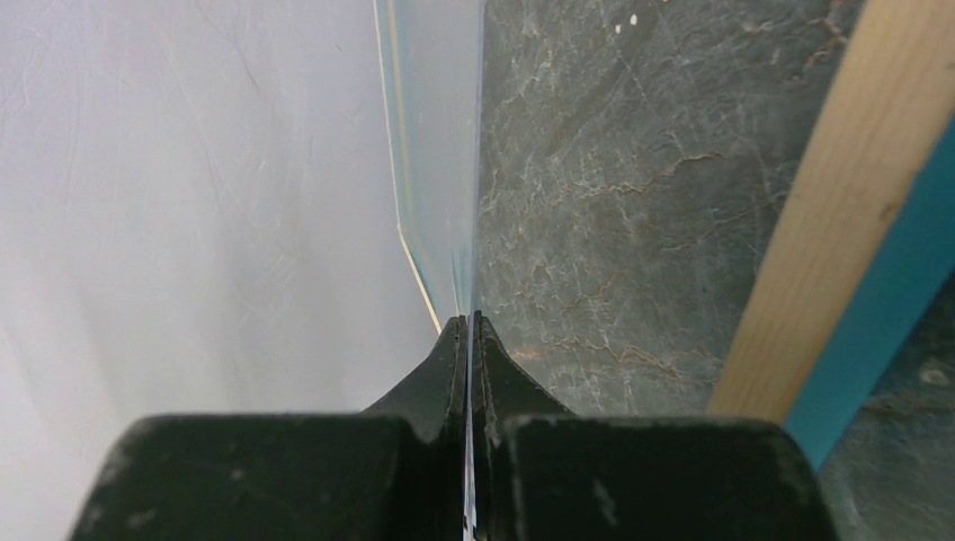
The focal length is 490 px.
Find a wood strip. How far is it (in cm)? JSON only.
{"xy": [890, 102], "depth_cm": 5.8}
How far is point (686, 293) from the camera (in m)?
0.131
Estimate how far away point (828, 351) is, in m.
0.074
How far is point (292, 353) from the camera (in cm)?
57.3
